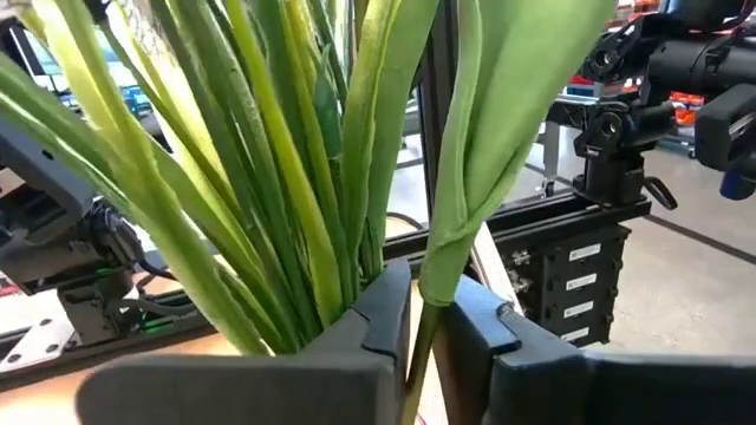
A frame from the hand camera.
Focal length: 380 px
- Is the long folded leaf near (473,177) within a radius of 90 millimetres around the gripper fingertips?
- Yes
